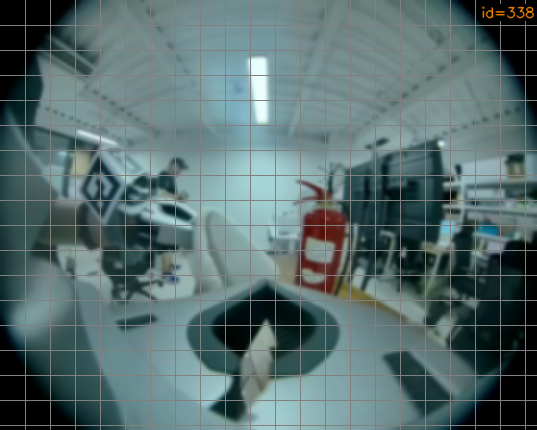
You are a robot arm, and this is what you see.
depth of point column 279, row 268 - 0.77 m.
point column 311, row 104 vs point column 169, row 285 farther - Point column 311, row 104.
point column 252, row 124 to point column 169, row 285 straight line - 3.28 m.
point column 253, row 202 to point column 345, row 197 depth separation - 1.14 m.
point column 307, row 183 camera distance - 0.34 m.
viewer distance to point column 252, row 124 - 2.45 m.
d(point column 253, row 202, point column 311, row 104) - 2.12 m.
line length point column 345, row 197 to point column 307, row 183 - 1.43 m.
